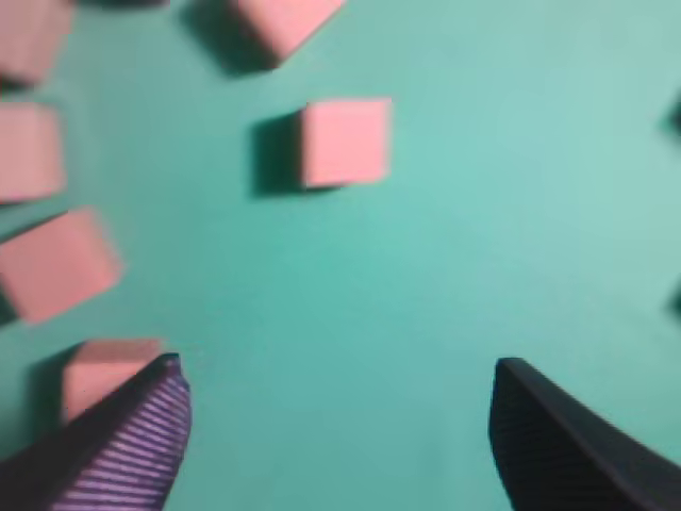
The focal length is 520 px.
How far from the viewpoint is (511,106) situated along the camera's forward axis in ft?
0.833

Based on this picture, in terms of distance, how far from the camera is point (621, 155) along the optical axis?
0.279 meters

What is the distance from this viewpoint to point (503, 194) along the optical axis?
26.3 cm

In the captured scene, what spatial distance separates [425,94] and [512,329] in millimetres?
132

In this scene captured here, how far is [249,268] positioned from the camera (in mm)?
233

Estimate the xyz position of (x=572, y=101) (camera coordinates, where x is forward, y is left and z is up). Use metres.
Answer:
(0.263, -0.115, 0.067)

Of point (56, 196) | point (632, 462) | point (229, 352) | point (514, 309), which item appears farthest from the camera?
point (514, 309)

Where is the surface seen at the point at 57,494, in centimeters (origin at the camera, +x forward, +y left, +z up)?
(6.7, 3.6, -3.3)

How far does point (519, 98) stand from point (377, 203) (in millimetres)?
87

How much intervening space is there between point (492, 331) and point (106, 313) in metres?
0.187

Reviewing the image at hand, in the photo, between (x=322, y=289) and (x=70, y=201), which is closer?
(x=70, y=201)

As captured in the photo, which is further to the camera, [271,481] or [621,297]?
[621,297]

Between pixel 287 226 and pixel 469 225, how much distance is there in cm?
9.3

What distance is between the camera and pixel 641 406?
31.0 cm

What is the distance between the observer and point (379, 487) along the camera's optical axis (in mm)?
271

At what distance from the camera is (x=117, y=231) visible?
0.708ft

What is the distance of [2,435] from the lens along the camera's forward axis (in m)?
0.214

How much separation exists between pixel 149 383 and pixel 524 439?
7.2 cm

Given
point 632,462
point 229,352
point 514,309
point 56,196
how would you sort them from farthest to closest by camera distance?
point 514,309 → point 229,352 → point 56,196 → point 632,462

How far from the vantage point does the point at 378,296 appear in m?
0.255

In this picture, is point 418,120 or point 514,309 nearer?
point 418,120

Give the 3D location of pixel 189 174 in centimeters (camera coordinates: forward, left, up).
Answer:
(22.0, 6.4, 2.6)

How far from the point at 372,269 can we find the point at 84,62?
150 millimetres
